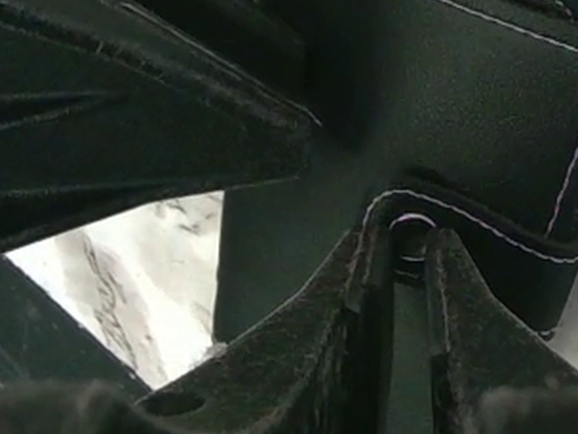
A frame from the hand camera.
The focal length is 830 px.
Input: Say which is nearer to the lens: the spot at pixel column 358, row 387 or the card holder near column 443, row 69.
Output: The closer one is the spot at pixel column 358, row 387.
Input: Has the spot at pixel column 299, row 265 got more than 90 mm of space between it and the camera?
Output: Yep
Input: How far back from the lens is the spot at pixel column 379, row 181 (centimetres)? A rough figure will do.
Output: 16 cm.
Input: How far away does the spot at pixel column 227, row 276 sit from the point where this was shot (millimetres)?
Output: Roughly 200 mm.
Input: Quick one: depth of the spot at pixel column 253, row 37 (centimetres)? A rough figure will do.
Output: Depth: 15 cm.
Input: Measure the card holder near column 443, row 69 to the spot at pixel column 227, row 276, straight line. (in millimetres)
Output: Looks like 81 mm.
